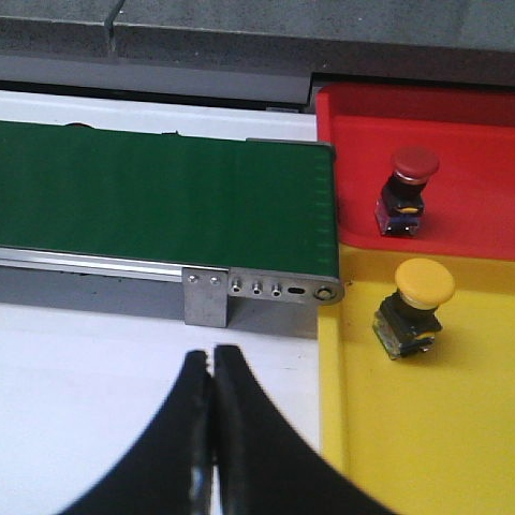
How far must the end effector travel sideways and vertically to aim directly at the yellow tray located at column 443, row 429? Round it. 0.15 m right, 0.17 m down
Give the along-axis distance from the fingertip plane to the yellow button. Round it. 0.22 m
How far ahead along the tool axis is the yellow tray from the TCP? Round it. 0.20 m
lateral offset of the yellow button from the gripper fingers? Round it. 0.14 m right
